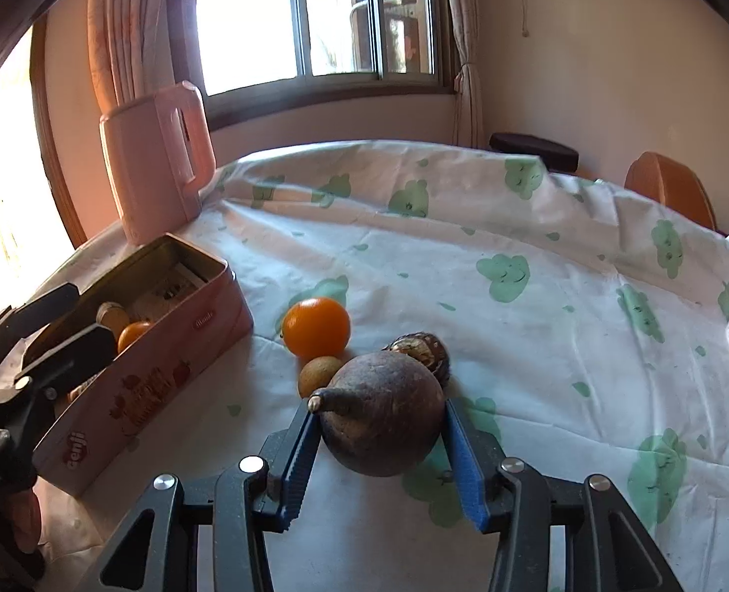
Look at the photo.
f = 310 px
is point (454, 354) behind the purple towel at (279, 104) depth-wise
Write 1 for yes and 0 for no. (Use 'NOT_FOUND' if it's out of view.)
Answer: NOT_FOUND
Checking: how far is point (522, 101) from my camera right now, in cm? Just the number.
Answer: 169.8
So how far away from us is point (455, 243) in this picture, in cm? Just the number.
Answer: 25.7
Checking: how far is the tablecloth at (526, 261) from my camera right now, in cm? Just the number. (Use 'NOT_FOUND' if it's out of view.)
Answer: 23.1
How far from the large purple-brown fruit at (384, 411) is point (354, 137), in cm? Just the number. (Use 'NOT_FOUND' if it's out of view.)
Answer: 160.6
